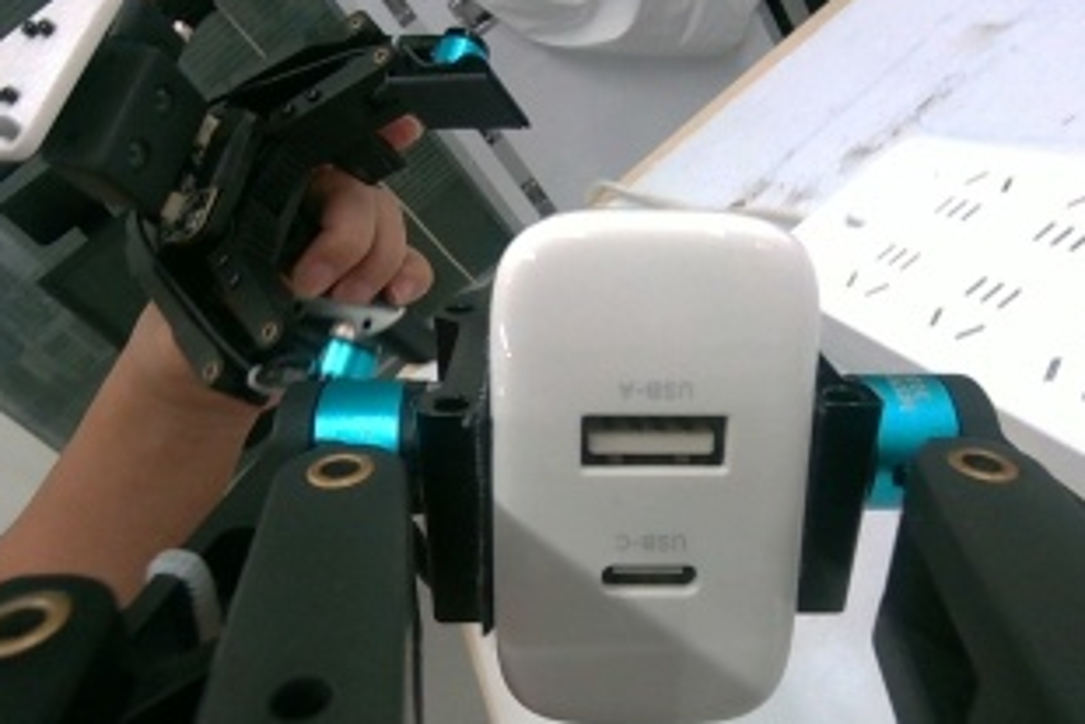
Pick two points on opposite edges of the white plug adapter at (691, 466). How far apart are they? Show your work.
True span ≈ 3.4 cm
Edges: (495, 466), (806, 466)
Span in the image = 806 − 495 = 311 px
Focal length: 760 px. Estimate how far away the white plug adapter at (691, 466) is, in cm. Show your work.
Depth = focal length × true span / span in the image = 760 × 3.4 / 311 = 8.3 cm
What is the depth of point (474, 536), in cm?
8.9
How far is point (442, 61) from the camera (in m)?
0.217
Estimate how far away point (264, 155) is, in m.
0.243
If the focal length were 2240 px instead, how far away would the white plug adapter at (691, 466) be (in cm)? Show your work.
Depth = focal length × true span / span in the image = 2240 × 3.4 / 311 = 24.5 cm
